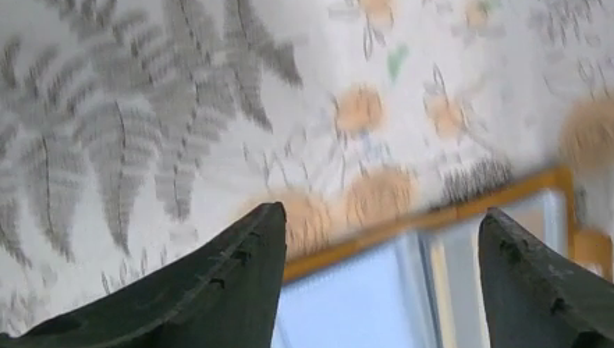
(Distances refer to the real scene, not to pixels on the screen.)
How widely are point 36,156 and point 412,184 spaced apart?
13.4 centimetres

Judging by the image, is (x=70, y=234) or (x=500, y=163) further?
(x=500, y=163)

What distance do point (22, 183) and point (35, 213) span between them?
12 mm

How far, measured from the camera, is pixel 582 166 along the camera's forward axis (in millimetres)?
260

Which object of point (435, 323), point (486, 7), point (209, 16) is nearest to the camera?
point (209, 16)

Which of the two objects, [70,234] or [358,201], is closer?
[70,234]

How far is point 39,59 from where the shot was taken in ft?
0.623

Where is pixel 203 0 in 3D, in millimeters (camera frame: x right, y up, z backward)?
(-32, 55, -193)

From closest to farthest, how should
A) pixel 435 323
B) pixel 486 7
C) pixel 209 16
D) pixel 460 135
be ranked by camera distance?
1. pixel 209 16
2. pixel 486 7
3. pixel 460 135
4. pixel 435 323

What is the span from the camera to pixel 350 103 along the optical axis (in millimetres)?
220

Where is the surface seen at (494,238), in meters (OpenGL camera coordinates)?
(0.040, -0.014, -0.123)

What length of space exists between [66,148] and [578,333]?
0.571 ft

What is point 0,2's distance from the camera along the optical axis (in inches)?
7.13

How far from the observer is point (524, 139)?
0.246 meters

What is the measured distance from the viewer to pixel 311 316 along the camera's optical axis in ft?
0.839

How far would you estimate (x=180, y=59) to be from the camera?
19.9 cm

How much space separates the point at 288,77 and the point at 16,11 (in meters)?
0.084

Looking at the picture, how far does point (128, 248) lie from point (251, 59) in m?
0.080

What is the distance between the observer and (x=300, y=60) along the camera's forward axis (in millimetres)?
209

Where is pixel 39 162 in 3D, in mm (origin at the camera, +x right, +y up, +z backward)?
(-84, 4, -203)

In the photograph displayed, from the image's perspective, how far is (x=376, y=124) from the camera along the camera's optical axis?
22.6 centimetres

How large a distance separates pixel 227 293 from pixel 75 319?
2.5 centimetres

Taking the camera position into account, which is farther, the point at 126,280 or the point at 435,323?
the point at 435,323
